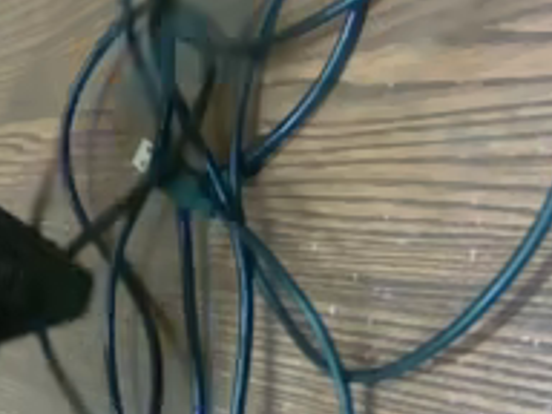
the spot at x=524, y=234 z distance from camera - 27.8 centimeters.
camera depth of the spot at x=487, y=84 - 29.0 centimeters.
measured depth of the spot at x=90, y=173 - 43.2 centimeters.
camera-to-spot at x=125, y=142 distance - 41.5 centimeters.
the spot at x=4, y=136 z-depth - 49.9 centimeters.
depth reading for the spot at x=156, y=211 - 39.3 centimeters.
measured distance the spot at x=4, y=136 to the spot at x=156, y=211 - 15.0 centimeters.
